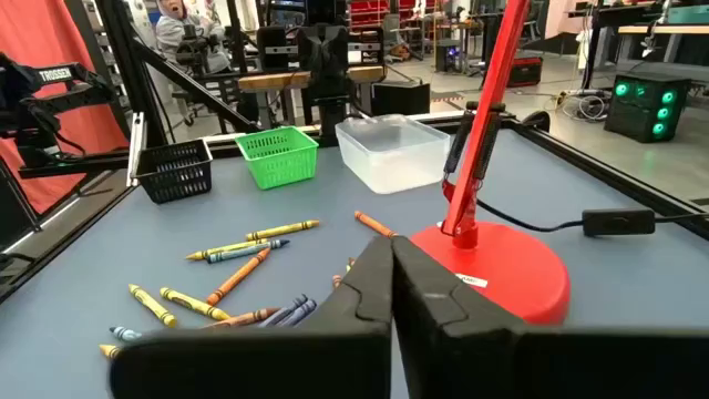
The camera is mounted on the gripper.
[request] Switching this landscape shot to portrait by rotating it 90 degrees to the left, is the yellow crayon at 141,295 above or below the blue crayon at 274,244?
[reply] Below
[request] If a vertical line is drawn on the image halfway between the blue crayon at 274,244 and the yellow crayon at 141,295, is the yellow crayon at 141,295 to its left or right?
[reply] Left
